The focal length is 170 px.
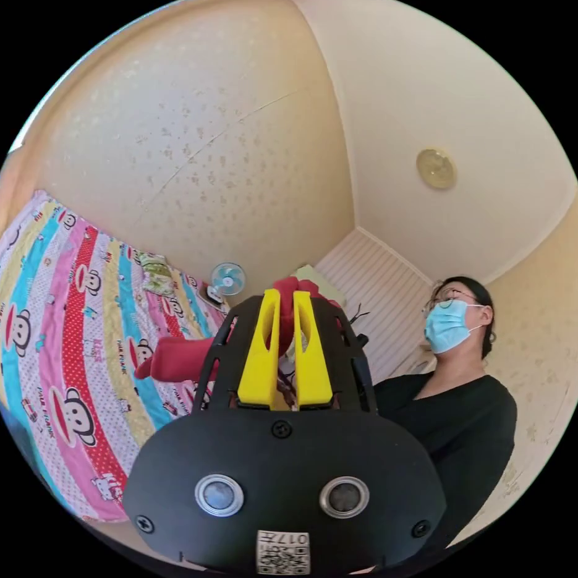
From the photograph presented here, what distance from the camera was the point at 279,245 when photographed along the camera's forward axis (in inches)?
87.39

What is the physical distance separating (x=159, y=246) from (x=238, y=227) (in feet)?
2.589

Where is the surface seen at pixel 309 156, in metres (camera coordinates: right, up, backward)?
(0.211, 1.386, -1.524)

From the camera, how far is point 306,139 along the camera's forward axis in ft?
4.439

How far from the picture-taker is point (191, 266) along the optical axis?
1.615m

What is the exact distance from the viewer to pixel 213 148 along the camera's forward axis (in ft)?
3.301

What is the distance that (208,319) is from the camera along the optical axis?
1.408 m

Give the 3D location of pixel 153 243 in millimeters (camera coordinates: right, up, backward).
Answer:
(-1152, 397, -1197)

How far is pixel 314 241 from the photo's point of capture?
2625 mm

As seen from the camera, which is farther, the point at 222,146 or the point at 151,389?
the point at 222,146

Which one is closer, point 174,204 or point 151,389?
point 151,389

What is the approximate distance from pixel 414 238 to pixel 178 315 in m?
2.831

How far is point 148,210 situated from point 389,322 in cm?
317.9

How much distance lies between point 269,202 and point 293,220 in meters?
0.455

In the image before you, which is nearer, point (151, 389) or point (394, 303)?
point (151, 389)

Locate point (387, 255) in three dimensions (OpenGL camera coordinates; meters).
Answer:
(1.688, 0.592, -2.702)

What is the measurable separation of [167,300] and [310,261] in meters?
2.290

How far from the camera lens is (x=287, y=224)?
2.048 metres

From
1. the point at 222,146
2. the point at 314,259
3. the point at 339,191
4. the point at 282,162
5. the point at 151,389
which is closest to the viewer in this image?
the point at 151,389

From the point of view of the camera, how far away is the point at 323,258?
304.9cm

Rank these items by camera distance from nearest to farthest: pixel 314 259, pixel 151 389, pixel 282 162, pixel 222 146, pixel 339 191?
pixel 151 389 < pixel 222 146 < pixel 282 162 < pixel 339 191 < pixel 314 259

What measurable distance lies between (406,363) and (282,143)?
3201mm

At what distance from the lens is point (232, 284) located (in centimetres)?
171.6
